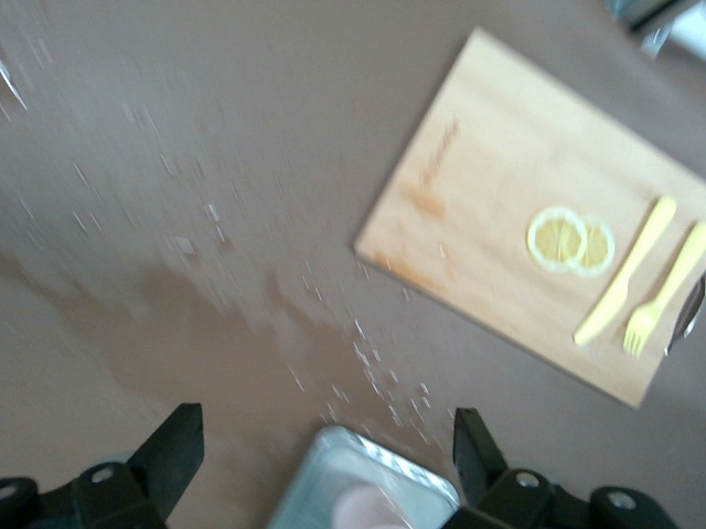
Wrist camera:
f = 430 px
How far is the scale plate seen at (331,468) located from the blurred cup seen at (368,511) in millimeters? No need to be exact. About 51 mm
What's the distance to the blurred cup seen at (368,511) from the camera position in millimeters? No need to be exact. About 331 mm
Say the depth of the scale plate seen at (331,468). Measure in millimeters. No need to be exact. About 367 mm
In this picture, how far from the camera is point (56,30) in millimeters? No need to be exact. About 369 mm
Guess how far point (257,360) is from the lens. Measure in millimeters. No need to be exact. About 394 mm
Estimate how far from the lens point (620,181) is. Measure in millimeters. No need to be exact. About 427 mm
